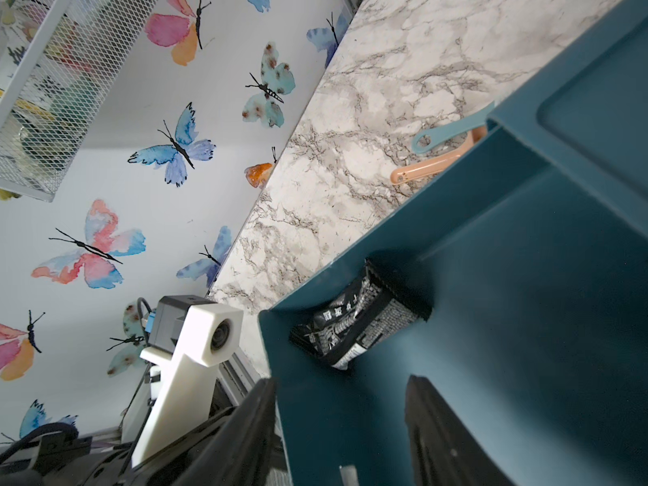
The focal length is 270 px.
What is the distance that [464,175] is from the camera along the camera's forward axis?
0.126 m

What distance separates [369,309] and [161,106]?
50.7 cm

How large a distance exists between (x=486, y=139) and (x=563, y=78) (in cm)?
3.0

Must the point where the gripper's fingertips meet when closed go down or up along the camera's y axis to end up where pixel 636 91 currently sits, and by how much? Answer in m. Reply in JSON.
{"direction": "up", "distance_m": 0.092}

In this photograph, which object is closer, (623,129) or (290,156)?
(623,129)

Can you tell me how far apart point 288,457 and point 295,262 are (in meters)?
0.320

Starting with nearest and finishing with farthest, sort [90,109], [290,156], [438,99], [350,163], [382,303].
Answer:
[382,303] < [90,109] < [438,99] < [350,163] < [290,156]

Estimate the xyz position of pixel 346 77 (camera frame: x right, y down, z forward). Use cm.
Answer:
(4.4, -28.7, 50.3)

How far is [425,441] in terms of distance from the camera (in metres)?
0.073

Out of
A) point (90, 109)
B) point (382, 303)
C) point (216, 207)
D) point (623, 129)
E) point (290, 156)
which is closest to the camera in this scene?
point (623, 129)

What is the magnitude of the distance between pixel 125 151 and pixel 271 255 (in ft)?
0.949

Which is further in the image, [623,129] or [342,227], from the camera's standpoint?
[342,227]

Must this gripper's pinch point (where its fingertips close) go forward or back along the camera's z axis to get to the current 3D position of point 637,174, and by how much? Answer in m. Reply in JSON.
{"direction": "back", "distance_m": 0.023}

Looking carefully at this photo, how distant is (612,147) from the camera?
0.253 ft

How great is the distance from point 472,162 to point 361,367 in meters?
0.138

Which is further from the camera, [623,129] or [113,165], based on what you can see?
[113,165]

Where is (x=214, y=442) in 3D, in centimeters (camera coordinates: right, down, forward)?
(-2.6, 4.4, 6.6)

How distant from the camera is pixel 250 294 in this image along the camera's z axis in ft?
1.611

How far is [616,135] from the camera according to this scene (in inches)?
3.04

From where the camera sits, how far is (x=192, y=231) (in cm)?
58.0

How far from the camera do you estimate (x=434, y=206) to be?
140mm

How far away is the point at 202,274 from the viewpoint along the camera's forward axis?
24.63 inches

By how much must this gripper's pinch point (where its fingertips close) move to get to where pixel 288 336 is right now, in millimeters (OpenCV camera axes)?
(-27, 6, 83)

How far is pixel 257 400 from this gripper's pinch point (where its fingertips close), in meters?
0.029

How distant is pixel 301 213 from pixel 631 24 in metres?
0.415

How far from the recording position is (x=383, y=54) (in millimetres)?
462

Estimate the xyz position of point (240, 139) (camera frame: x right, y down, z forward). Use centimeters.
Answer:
(-17.4, -20.5, 57.9)
